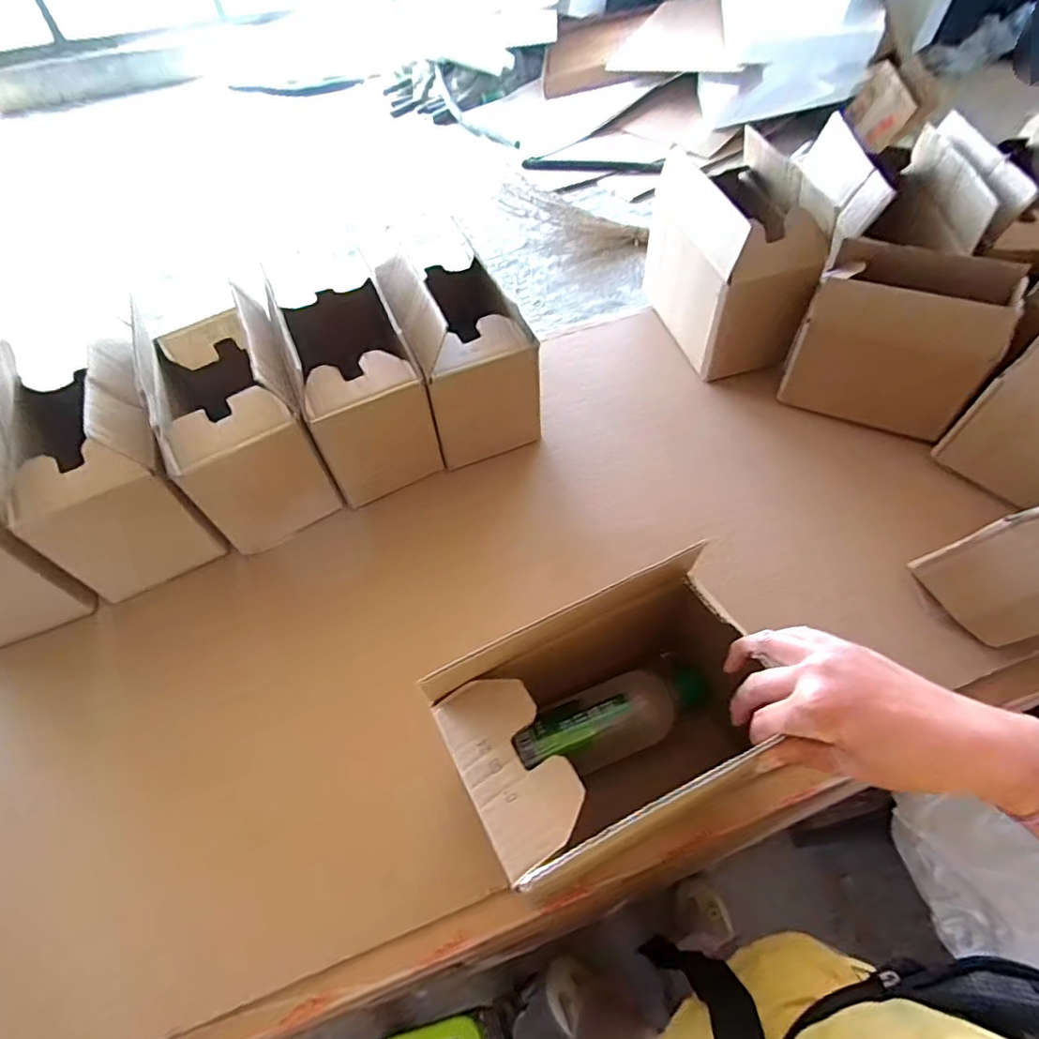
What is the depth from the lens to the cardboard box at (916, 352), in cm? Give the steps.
Opposite edges: (808, 309), (1003, 360)
Real size parallel to the image plane ≈ 24.7 cm
Size in the image = √((1003 − 808)² + (360 − 309)²) = 202 px
Focal length ≈ 560 px
Distance = focal length × real size ÷ size in the image = 560 × 24.7 ÷ 202 = 68.5 cm
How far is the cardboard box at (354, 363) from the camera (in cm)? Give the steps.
Opposite edges: (298, 254), (400, 490)
Real size parallel to the image plane ≈ 32.1 cm
Size in the image = √((400 − 298)² + (490 − 254)²) = 257 px
Distance = focal length × real size ÷ size in the image = 560 × 32.1 ÷ 257 = 69.9 cm
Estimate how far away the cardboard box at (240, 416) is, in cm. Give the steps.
Opposite edges: (136, 296), (277, 546)
Real size parallel to the image plane ≈ 33.4 cm
Size in the image = √((277 − 136)² + (546 − 296)²) = 287 px
Distance = focal length × real size ÷ size in the image = 560 × 33.4 ÷ 287 = 65.2 cm
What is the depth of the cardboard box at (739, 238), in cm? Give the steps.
Opposite edges: (748, 126), (748, 373)
Real size parallel to the image plane ≈ 34.0 cm
Size in the image = 373 − 126 = 247 px
Distance = focal length × real size ÷ size in the image = 560 × 34.0 ÷ 247 = 77.1 cm
